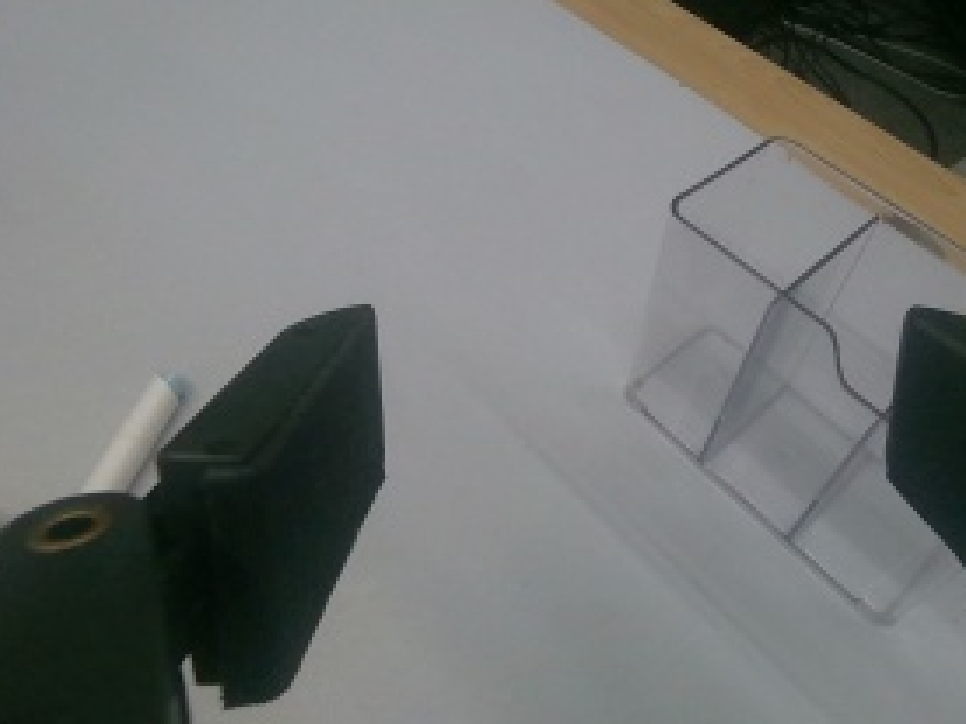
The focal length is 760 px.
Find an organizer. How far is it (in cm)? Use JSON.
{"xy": [803, 330], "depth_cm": 21.3}
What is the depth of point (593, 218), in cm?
37.2
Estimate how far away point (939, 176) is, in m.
0.448
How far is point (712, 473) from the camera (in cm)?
28.8
